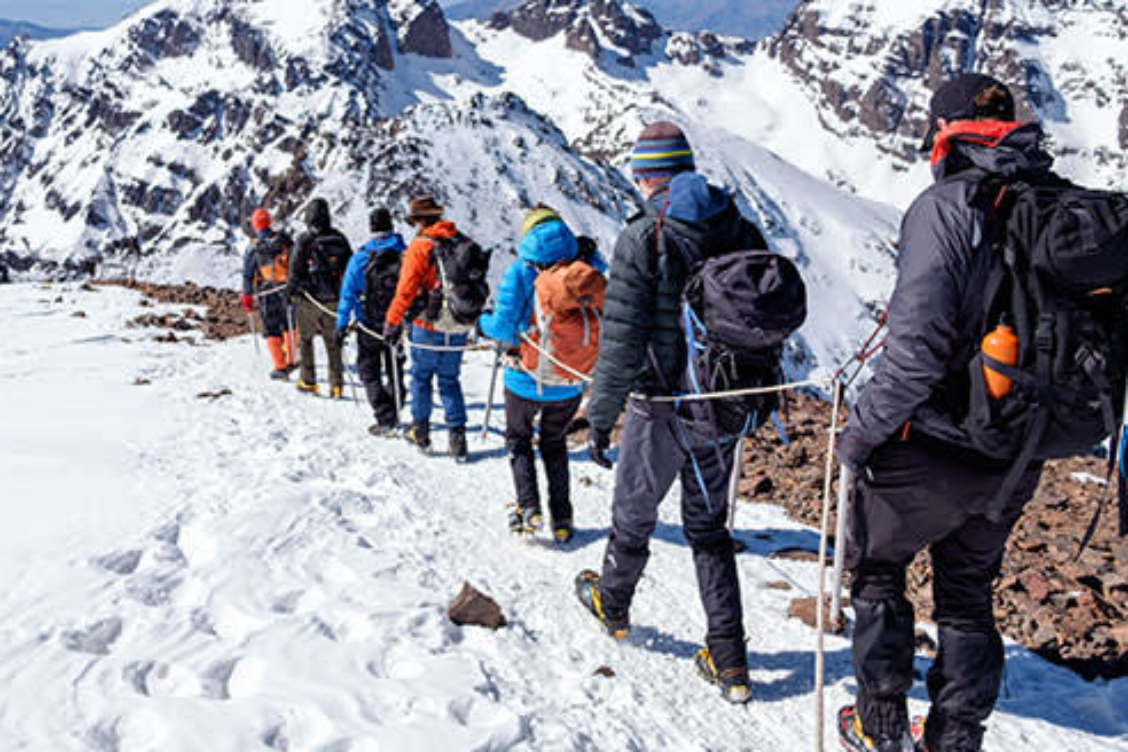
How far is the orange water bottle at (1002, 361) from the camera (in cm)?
347.9
